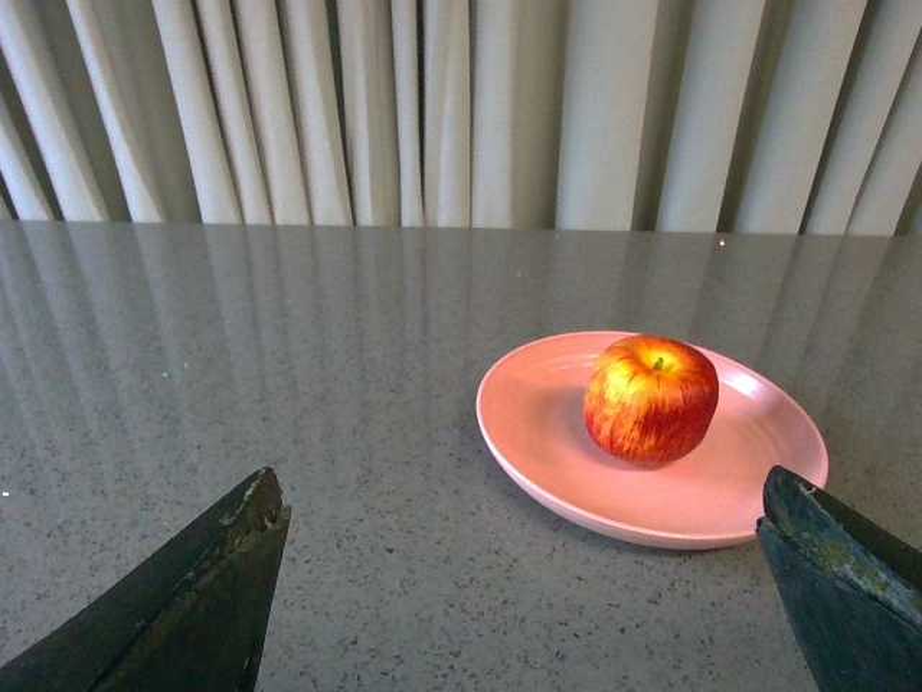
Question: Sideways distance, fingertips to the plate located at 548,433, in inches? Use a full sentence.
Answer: Compared with the fingertips, the plate located at 548,433 sits off to the side by 1.8 inches right.

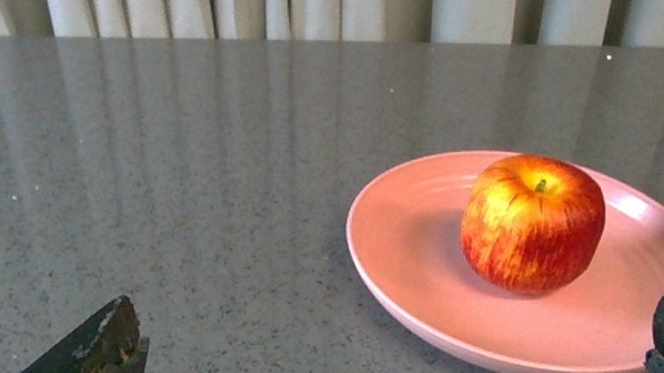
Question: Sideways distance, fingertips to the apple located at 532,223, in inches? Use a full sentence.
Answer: Compared with the fingertips, the apple located at 532,223 sits off to the side by 3.5 inches right.

